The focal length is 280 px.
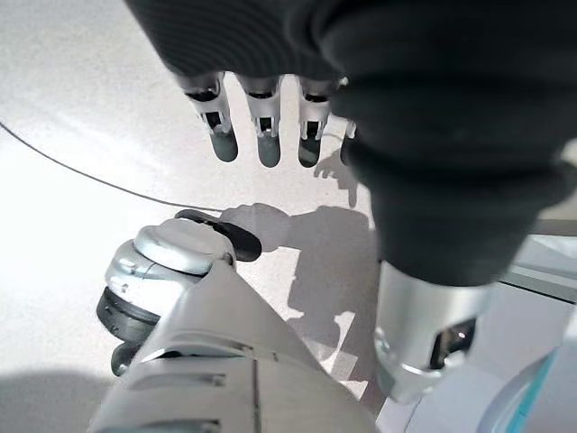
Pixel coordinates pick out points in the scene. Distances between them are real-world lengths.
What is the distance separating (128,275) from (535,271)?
0.64 meters

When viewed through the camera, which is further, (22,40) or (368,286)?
(368,286)

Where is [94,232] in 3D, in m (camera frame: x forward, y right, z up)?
(0.562, -0.384, 0.014)

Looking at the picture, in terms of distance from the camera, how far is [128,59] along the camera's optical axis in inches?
21.31

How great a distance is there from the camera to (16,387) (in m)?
0.56

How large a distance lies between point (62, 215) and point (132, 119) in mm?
233

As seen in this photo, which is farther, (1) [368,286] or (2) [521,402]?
(1) [368,286]

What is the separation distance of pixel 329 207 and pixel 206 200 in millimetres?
302

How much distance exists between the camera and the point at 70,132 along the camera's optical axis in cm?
53.6

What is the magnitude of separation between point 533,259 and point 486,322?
0.472 ft

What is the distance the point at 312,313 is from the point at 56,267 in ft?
1.89

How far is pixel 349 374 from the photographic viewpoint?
778mm

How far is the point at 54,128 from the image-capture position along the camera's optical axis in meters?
0.53

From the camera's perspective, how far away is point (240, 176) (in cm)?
62.7

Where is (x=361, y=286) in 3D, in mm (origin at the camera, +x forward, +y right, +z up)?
(747, 212, -128)

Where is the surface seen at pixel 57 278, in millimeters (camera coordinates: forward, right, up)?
(553, -451, -78)

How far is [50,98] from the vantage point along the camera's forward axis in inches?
20.53

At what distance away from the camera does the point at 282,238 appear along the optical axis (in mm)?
682

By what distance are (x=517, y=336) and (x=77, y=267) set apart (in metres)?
0.83

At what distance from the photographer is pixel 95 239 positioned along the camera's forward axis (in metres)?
0.56

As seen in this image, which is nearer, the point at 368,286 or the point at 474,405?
the point at 474,405
